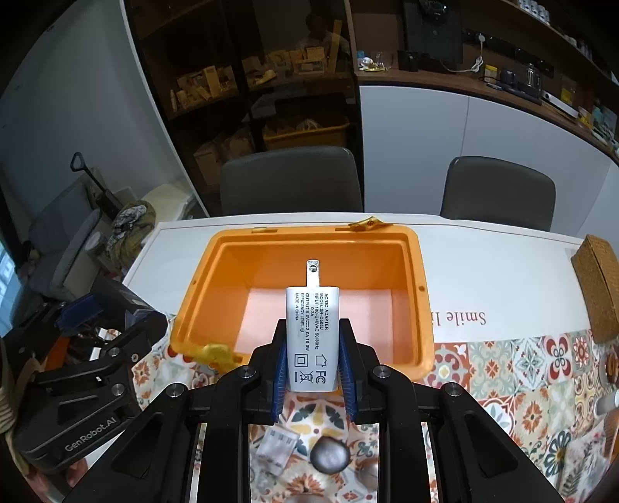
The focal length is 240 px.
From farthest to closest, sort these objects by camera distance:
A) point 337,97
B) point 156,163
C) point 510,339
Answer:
point 156,163 → point 337,97 → point 510,339

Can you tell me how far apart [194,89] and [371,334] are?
1139 mm

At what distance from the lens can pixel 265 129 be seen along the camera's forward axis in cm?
95.3

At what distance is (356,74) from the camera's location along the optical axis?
59.5 cm

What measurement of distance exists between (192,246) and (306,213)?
0.306 m

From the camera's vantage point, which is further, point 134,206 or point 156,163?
point 156,163

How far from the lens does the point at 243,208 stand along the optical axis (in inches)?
24.99

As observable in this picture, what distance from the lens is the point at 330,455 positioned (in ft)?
0.781

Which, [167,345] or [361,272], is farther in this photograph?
[167,345]

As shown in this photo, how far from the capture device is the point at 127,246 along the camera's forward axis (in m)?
1.020

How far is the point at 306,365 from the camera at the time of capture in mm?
94

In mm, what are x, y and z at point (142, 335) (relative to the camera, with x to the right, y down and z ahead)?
(-98, 40, 108)

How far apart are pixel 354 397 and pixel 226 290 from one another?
32.3 cm

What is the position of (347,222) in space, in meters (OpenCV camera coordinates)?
(0.077, -0.097, 0.522)

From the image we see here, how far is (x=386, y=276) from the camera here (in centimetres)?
35.7

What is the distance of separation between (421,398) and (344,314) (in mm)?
319

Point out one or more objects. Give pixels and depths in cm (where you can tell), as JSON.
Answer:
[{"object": "patterned mat", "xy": [521, 371]}, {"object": "open orange box", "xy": [419, 279], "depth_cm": 24.7}, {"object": "woven brown box", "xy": [597, 286]}]

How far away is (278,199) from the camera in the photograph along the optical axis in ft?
2.014
